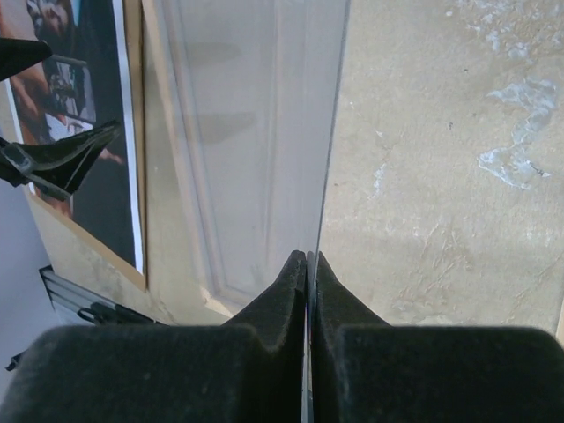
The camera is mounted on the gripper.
Question: Estimate depth: the point at 540,309. [m]
Answer: Approximately 0.221m.

Question: For this image, is the camera closer to the point at 150,404 or not, when compared with the point at 504,77? Answer yes or no.
Answer: yes

Question: From this vantage point, how far off is the point at 232,213? [m]
Answer: About 0.369m.

Question: For the point at 0,98 and the point at 182,160, which is farther from the camera?
Answer: The point at 0,98 is the more distant one.

Question: i need the depth for the point at 132,282
[m]
Answer: Somewhere near 0.552m.

